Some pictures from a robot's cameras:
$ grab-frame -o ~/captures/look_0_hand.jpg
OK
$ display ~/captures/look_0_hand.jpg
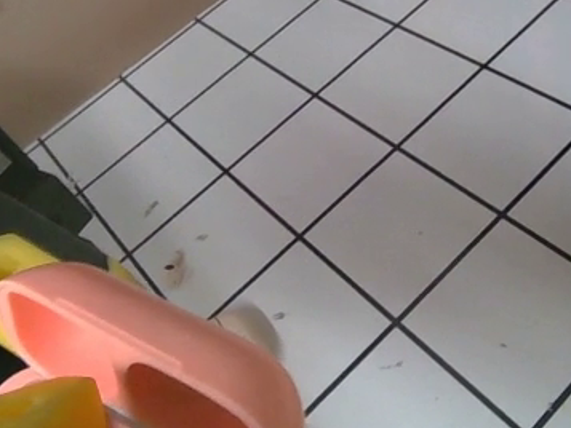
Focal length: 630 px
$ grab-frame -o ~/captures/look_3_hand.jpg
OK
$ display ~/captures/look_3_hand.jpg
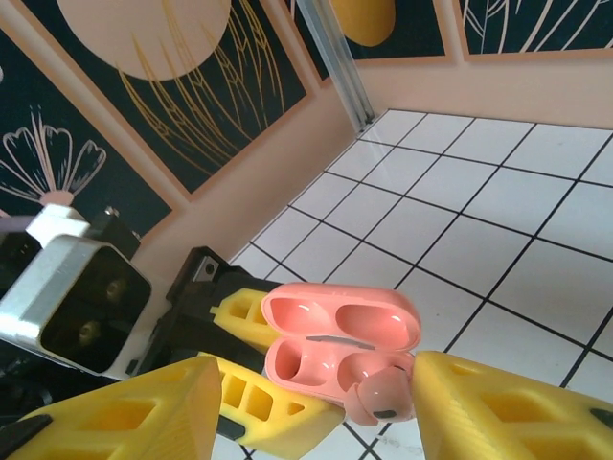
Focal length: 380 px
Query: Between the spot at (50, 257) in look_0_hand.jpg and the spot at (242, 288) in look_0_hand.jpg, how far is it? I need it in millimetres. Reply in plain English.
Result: The 3D distance between the spot at (242, 288) in look_0_hand.jpg and the spot at (50, 257) in look_0_hand.jpg comes to 316 mm.
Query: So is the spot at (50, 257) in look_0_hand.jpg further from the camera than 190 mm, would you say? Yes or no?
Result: No
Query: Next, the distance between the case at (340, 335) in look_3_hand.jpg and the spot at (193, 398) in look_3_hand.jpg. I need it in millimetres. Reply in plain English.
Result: In the real scene, the case at (340, 335) in look_3_hand.jpg and the spot at (193, 398) in look_3_hand.jpg are separated by 69 mm, point to point.
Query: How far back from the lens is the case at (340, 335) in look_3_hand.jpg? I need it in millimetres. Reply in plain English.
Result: The depth at the case at (340, 335) in look_3_hand.jpg is 134 mm.
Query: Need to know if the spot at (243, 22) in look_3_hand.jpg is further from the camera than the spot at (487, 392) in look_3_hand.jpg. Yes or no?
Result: Yes
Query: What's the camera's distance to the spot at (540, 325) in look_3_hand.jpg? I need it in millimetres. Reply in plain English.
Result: The z-distance from the camera to the spot at (540, 325) in look_3_hand.jpg is 371 mm.
